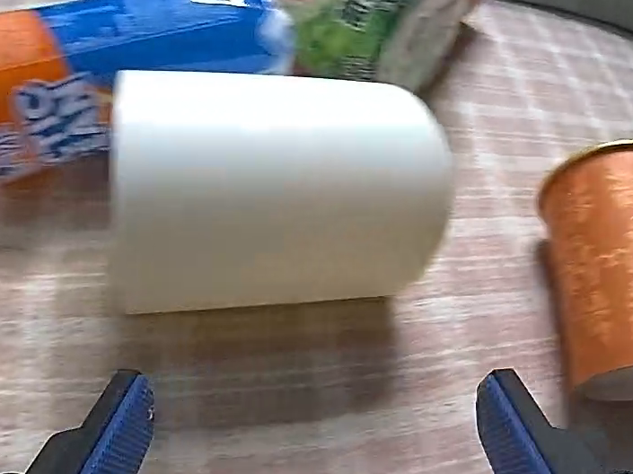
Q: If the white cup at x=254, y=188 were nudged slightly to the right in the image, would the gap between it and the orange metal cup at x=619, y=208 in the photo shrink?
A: Yes
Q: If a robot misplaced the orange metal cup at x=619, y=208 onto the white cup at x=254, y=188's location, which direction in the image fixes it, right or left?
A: Right
